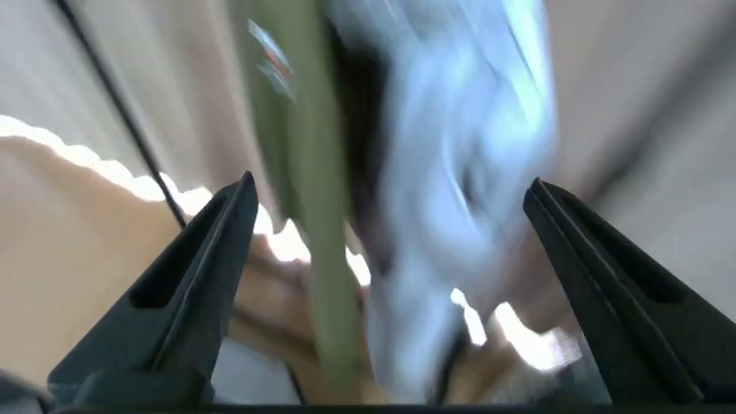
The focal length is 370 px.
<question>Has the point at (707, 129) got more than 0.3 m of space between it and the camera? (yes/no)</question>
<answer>yes</answer>
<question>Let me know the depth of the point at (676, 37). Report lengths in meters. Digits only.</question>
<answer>0.436</answer>
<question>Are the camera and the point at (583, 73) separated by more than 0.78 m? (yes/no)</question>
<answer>no</answer>
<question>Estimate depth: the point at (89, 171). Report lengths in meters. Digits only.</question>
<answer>1.267</answer>
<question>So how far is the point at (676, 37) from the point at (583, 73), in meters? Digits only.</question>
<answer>0.101</answer>
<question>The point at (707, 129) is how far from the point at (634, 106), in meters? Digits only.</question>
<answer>0.114</answer>
